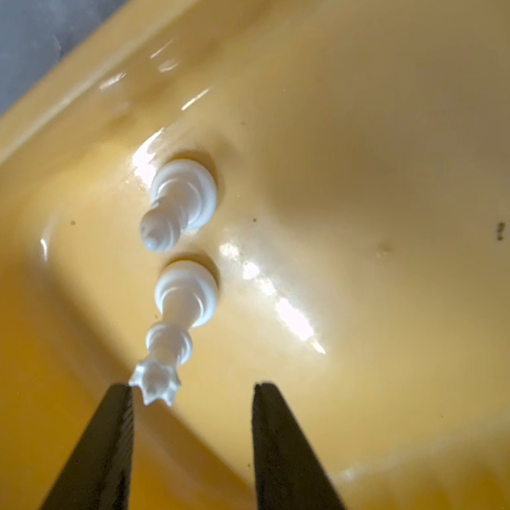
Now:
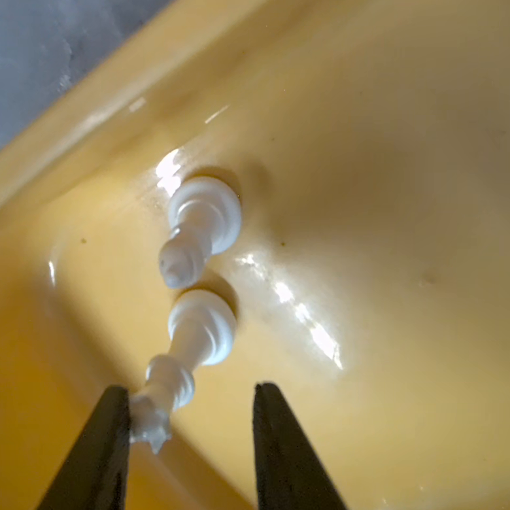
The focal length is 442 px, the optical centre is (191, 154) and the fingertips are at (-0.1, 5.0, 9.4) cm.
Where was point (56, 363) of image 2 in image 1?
[49, 339]
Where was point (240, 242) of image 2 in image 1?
[216, 218]
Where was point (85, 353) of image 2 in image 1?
[76, 330]
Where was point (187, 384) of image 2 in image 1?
[186, 345]
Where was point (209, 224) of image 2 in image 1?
[187, 200]
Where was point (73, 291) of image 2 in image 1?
[64, 271]
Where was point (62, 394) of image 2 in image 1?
[56, 370]
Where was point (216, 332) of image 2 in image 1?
[203, 296]
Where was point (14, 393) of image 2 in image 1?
[9, 365]
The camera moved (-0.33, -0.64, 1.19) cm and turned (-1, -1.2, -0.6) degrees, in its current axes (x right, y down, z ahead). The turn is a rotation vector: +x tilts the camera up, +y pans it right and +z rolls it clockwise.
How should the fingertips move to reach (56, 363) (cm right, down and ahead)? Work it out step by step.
Same point in image 1: (49, 339)
Lens distortion: small
Corrected for the turn = (49, 339) rotated by (1, 1.2, 0.6) degrees = (58, 327)
Disparity in y = 327 − 363 = -36 px
Pixels from centre = 327 − 154 = 173 px
Depth = (focal length × move down − pixels from centre × move ahead) / disparity = (442 × (-0.64) − 173 × 1.19) / (-36) = (-282.88 − 205.87) / (-36) = -488.75 / (-36) = 13.6 cm
Right of the camera ≈ -4.2 cm
Down from the camera ≈ 6.0 cm
From the fingertips = (right, down, depth) − fingertips = (-4.2, 6.0, 13.6) − (-0.1, 5.0, 9.4) = (-4.1, 1.0, 4.2) cm
Between the fingers? no
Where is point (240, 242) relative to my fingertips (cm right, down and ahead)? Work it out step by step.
Same point in image 1: (216, 218)
Lens distortion: small
Corrected for the turn = (216, 218) rotated by (1, 1.2, 0.6) degrees = (225, 211)
Disparity in y = 211 − 242 = -31 px
Pixels from centre = 211 − 154 = 57 px
Depth = (focal length × move down − pixels from centre × move ahead) / disparity = (442 × (-0.64) − 57 × 1.19) / (-31) = (-282.88 − 67.83) / (-31) = -350.71 / (-31) = 11.3 cm
Right of the camera ≈ 1.2 cm
Down from the camera ≈ 2.1 cm
From the fingertips = (right, down, depth) − fingertips = (1.2, 2.1, 11.3) − (-0.1, 5.0, 9.4) = (1.3, -2.9, 1.9) cm
Between the fingers? no
